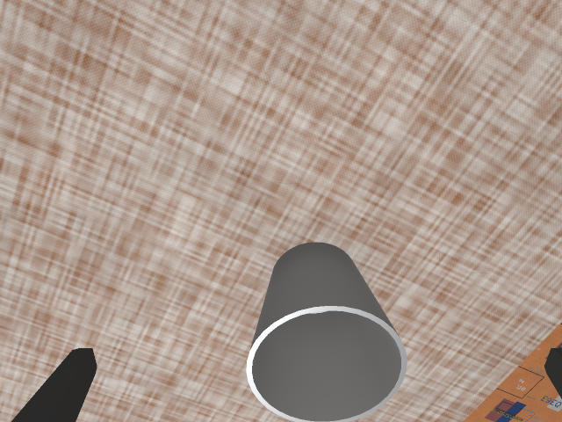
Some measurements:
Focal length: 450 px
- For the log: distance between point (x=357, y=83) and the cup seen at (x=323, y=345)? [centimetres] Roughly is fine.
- ~17 cm
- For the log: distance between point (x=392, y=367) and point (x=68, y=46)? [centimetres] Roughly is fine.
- ~25 cm
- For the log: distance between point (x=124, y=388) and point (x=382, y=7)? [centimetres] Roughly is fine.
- ~33 cm
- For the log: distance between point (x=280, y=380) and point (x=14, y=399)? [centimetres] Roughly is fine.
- ~24 cm
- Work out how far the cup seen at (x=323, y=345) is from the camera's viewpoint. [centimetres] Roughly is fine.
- ~30 cm
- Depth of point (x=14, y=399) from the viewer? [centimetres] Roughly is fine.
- ~37 cm
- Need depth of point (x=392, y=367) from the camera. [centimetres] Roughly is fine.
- ~25 cm
